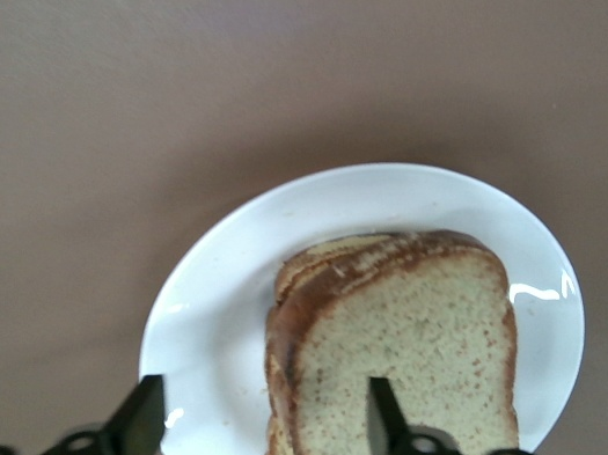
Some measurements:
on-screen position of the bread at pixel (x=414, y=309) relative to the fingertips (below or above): above
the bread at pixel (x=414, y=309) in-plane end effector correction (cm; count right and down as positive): (6, -3)
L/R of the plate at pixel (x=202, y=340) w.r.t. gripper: left
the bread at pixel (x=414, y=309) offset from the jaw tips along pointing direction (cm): 2
